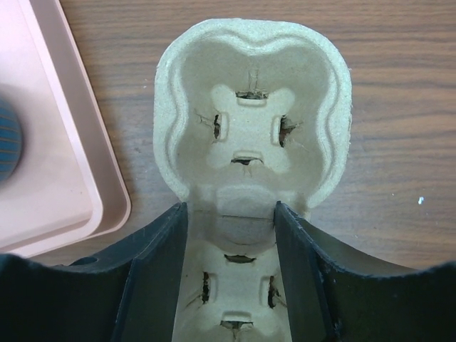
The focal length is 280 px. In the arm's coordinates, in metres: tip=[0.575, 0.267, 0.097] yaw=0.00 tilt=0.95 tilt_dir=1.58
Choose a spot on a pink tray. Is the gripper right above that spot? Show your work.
Pink tray: at (64, 197)
Going straight down, the gripper lands at: (231, 209)
Gap right in the picture ≈ -0.124 m
Gap up in the picture ≈ 0.005 m
Picture right, in the arm's axes = (cos(yaw), sin(yaw)) = (cos(0.00), sin(0.00)) = (1.000, 0.000)
Picture up, in the arm's axes = (-sin(yaw), cos(yaw)) = (0.000, 1.000)
Move = gap right × picture right + gap up × picture up = -0.124 × (1.000, 0.000) + 0.005 × (0.000, 1.000) = (-0.124, 0.005) m
Goal = tip + move = (0.575, 0.267) + (-0.124, 0.005) = (0.451, 0.272) m
Length of the move = √((-0.124)² + 0.005²) = 0.124 m
Lined up (within 0.02 m)? 0.124 ≥ 0.02, so no
